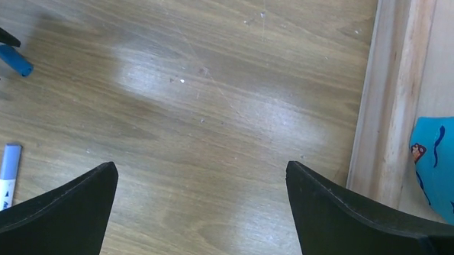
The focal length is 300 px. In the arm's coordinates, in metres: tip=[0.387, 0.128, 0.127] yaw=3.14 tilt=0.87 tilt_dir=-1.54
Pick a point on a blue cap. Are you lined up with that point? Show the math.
Blue cap: at (12, 153)
Spot straight below the gripper: (210, 151)
Offset right in the image ≈ -0.171 m
Offset up in the image ≈ 0.002 m
Image right, in the arm's axes = (cos(yaw), sin(yaw)) = (cos(3.14), sin(3.14)) = (-1.000, 0.002)
Image up, in the arm's axes = (-sin(yaw), cos(yaw)) = (-0.002, -1.000)
Move = offset right × image right + offset up × image up = -0.171 × (-1.000, 0.002) + 0.002 × (-0.002, -1.000) = (0.171, -0.002) m
Target = tip + move = (0.387, 0.128) + (0.171, -0.002) = (0.558, 0.126) m
Length of the move = √(0.171² + (-0.002)²) = 0.171 m
Lined up (within 0.02 m)? 0.171 ≥ 0.02, so no
